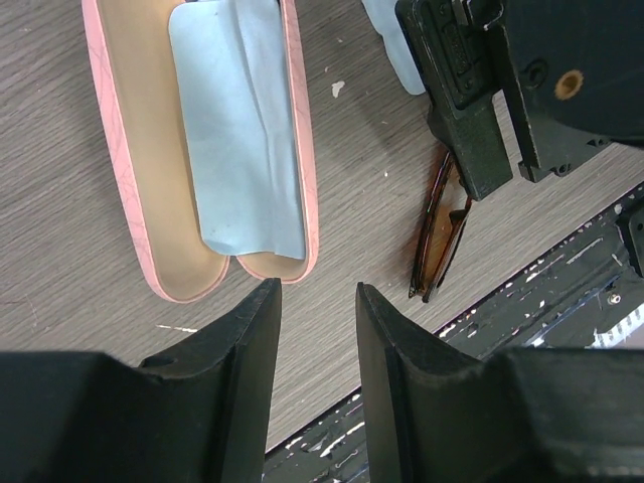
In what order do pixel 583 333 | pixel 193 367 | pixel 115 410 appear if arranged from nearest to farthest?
pixel 115 410, pixel 193 367, pixel 583 333

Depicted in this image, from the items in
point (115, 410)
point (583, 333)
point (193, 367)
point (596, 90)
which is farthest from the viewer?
point (583, 333)

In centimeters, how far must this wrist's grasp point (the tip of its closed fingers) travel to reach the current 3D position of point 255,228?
9.5

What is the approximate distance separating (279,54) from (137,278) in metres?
0.150

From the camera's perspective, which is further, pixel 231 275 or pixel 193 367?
pixel 231 275

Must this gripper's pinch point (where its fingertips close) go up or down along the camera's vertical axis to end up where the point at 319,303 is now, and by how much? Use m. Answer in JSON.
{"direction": "down", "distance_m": 0.024}

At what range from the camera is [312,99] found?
0.238m

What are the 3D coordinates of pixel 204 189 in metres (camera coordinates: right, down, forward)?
(-0.066, -0.030, 0.222)

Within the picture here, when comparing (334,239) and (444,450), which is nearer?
(444,450)

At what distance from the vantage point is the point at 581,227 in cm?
32.2

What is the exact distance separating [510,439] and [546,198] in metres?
0.315

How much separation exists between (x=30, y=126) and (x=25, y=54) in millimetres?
34

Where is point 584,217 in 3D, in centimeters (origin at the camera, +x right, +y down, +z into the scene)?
(21.4, -2.1, 32.0)

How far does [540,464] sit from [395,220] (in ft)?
0.804

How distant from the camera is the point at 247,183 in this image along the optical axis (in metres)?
0.226

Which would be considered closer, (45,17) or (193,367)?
(193,367)

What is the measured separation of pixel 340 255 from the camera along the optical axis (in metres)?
0.267

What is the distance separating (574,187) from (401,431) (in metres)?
0.315

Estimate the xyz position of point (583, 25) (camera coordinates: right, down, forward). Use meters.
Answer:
(0.082, -0.068, 0.123)

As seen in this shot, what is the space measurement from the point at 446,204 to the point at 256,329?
21.6cm

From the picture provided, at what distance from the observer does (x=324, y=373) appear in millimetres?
284

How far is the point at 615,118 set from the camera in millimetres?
126

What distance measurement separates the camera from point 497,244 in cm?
30.1

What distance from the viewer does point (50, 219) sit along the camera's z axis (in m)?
0.213

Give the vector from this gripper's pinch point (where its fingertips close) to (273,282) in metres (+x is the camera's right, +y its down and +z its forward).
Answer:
(-0.015, -0.003, -0.010)

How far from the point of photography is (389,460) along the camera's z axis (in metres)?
0.077

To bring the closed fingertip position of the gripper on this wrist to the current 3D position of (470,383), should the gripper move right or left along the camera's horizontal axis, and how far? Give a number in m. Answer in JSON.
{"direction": "right", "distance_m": 0.018}
